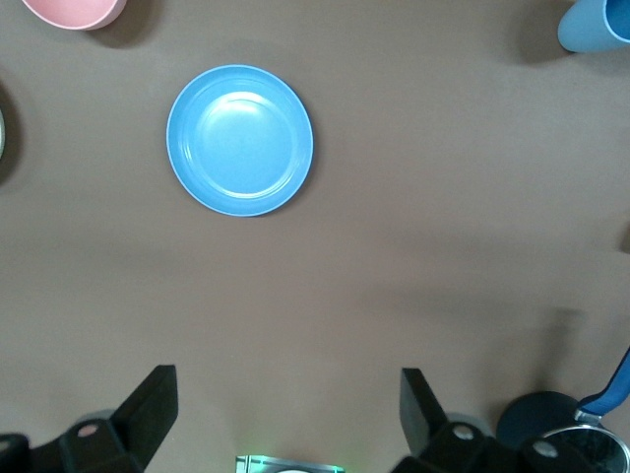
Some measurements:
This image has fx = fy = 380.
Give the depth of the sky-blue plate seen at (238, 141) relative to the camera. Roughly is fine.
Close to 53 cm.

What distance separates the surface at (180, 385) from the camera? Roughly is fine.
It's roughly 64 cm from the lens.

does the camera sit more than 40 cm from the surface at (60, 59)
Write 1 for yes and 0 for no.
1

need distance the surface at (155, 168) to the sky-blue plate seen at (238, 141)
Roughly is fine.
approx 13 cm

